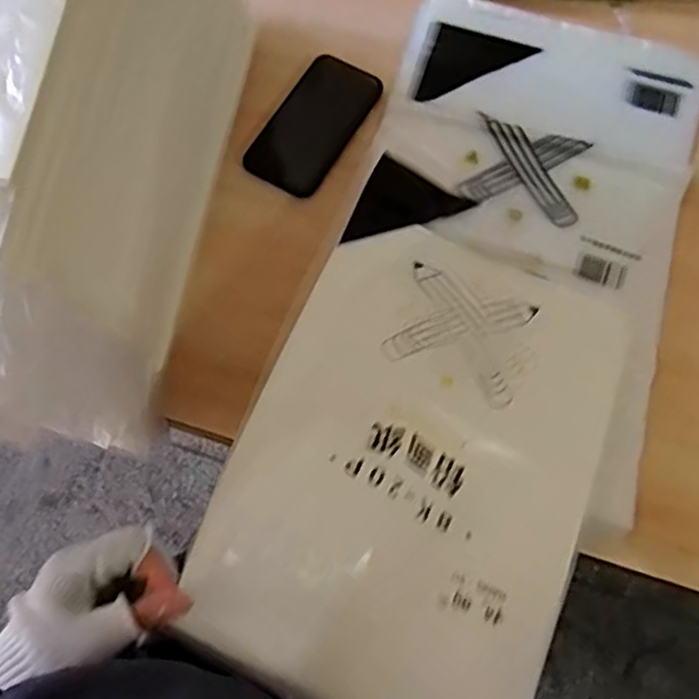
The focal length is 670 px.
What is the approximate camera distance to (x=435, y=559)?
459 mm

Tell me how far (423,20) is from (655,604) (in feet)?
3.644

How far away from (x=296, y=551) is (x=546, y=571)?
0.177m

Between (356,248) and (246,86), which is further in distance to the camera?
(246,86)

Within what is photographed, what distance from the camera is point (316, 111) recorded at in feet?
2.101

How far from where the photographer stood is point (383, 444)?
1.527 ft

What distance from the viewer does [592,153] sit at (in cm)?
62.5

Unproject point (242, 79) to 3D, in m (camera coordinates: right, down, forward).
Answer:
(-0.104, -0.261, 0.644)

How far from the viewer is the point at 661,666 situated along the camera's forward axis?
48.63 inches

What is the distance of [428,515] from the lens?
0.471 metres

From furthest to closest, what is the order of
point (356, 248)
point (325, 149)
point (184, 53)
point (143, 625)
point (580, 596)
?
point (580, 596)
point (325, 149)
point (356, 248)
point (184, 53)
point (143, 625)

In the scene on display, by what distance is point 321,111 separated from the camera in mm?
641

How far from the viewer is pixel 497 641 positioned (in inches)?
17.18

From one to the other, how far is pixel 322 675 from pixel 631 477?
28.6 cm

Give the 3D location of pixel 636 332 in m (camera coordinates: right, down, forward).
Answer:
(0.242, -0.015, 0.566)

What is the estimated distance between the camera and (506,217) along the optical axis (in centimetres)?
60.9

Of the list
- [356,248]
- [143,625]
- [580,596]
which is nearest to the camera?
[143,625]

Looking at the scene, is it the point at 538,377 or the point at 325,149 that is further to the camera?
the point at 325,149

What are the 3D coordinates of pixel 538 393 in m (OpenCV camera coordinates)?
(0.146, 0.034, 0.519)

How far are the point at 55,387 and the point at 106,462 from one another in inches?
41.50

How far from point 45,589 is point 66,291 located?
170 mm

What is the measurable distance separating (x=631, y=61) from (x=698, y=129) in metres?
0.093
